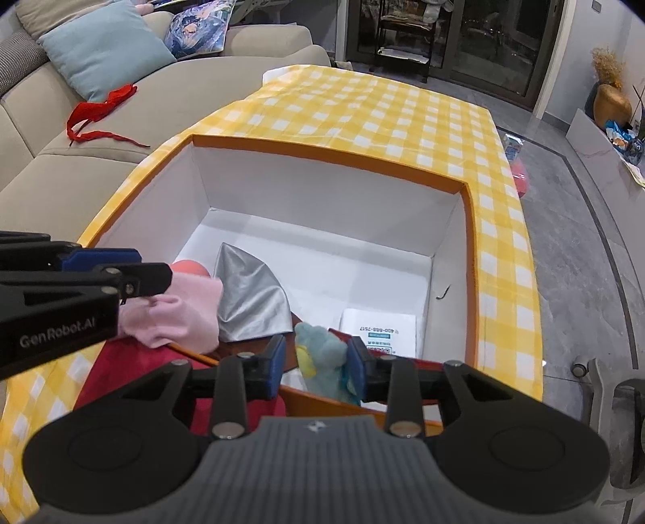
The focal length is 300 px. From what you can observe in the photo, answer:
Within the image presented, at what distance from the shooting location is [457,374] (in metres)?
0.079

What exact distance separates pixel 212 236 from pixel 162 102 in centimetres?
56.1

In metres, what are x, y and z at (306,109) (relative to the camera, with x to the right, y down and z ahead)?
(-0.027, -0.327, 0.548)

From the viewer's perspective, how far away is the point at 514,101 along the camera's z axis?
181.8cm

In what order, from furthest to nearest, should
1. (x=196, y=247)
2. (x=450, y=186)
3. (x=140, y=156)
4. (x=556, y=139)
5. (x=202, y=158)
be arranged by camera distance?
(x=556, y=139) → (x=140, y=156) → (x=196, y=247) → (x=202, y=158) → (x=450, y=186)

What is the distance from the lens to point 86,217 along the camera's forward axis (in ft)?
1.263

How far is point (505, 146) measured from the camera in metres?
0.812

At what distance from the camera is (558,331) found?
699 mm

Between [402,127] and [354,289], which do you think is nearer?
[354,289]

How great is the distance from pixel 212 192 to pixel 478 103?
2.151 metres

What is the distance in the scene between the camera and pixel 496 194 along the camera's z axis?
0.418 metres

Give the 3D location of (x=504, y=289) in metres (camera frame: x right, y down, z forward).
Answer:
(0.222, 0.021, 0.314)

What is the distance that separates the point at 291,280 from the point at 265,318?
0.063 metres

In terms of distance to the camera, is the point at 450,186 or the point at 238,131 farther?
the point at 238,131

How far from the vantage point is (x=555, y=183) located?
1166 mm

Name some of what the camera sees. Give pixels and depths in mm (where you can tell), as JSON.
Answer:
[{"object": "orange-rimmed white box", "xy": [322, 155], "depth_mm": 268}, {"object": "pink cloth", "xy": [177, 312], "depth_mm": 160}, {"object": "silver pouch", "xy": [250, 302], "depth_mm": 265}, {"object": "red cloth", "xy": [133, 375]}, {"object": "red ribbon", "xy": [100, 111], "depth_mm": 561}, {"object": "white packet", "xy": [379, 328], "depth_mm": 273}]

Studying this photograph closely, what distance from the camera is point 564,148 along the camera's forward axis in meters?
1.450

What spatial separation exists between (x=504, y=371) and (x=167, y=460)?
31.1 centimetres
